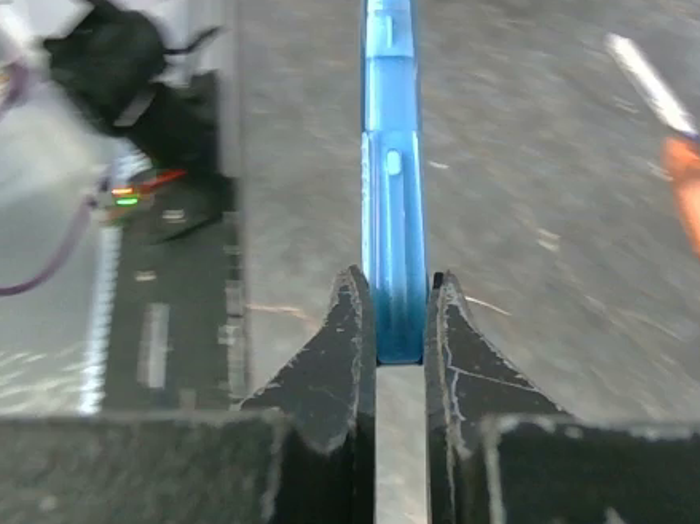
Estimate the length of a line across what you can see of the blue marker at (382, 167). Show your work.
Actual size ≈ 1.2 cm
Edges: (361, 169), (422, 166)
Apparent size = sqrt((422 - 361)^2 + (169 - 166)^2) = 61 px
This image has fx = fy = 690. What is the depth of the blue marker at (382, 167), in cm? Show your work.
Distance from the camera = focal length * actual size / apparent size = 690 * 1.2 / 61 = 13.6 cm
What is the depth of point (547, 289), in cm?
39.5
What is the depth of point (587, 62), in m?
0.488
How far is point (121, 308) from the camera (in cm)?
52.8
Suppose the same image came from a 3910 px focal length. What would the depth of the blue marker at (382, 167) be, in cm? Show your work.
Distance from the camera = focal length * actual size / apparent size = 3910 * 1.2 / 61 = 76.9 cm
